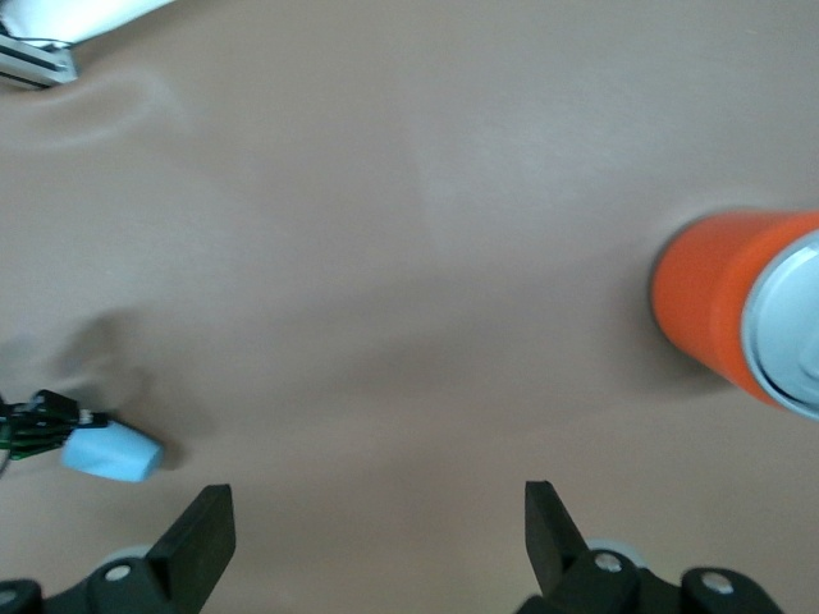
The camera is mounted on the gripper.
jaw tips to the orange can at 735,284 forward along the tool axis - 274 millimetres
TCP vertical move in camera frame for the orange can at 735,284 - up
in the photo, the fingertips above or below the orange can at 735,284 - below
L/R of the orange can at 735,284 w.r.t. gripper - right
